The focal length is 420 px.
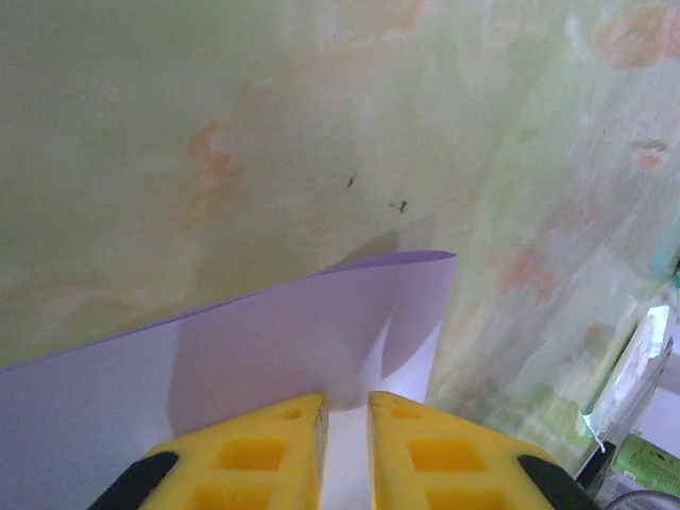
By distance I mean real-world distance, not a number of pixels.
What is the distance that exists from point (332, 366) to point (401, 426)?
22mm

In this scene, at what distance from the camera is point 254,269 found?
69mm

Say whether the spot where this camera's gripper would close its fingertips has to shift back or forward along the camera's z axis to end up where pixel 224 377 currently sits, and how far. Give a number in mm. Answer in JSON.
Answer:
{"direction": "back", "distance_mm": 23}

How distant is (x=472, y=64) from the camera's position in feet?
0.291

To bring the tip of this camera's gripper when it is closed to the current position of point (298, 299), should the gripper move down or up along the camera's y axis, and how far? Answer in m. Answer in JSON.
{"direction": "up", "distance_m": 0.022}

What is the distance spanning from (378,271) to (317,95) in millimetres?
38

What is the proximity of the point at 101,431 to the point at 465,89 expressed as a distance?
9.3cm

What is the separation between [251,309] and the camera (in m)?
0.071

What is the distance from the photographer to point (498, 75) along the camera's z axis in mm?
97

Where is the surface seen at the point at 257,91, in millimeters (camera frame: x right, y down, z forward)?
(-12, -23, 59)

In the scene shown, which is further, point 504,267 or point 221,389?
point 504,267

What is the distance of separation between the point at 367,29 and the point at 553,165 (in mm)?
89

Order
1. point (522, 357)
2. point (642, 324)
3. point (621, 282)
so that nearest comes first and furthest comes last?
point (522, 357), point (621, 282), point (642, 324)

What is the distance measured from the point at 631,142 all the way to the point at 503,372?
0.111 meters

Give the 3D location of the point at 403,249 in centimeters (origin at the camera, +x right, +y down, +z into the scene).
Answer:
(1.4, -0.1, 9.4)

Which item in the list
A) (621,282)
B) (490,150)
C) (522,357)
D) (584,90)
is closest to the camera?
(490,150)

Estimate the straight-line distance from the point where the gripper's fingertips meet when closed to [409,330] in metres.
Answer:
0.021

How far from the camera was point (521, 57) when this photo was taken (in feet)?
0.328

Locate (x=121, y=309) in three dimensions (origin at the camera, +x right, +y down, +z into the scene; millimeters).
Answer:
(-30, 8, 57)

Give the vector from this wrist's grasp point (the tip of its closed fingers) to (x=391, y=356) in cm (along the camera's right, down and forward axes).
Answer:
(1.2, -0.5, 0.7)

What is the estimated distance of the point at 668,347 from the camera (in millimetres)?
545

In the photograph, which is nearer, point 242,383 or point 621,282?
point 242,383

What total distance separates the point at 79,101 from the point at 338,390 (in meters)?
0.073

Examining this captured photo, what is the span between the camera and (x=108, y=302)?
0.055 m

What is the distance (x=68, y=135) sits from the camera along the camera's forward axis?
4.7 centimetres

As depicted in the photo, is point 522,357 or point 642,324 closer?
point 522,357

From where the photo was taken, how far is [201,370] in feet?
0.225
